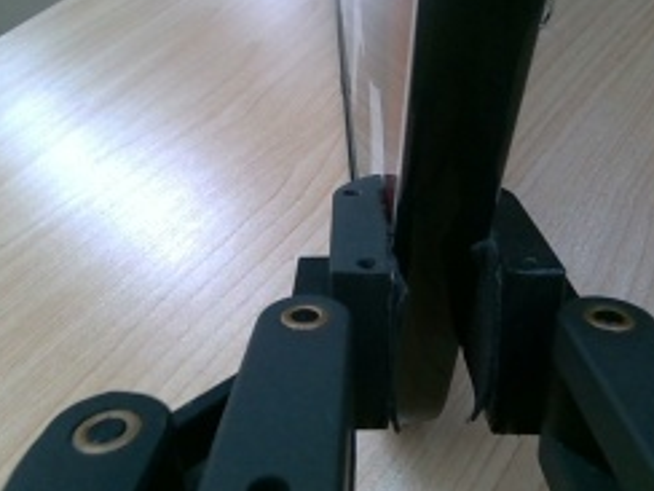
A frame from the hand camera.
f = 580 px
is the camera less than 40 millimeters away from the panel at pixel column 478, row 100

No.

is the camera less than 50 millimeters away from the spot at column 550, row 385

No.

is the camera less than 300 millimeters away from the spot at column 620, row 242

Yes.

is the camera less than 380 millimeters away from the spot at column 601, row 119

Yes.

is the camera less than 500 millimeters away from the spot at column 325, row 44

Yes.

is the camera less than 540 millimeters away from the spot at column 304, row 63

Yes.

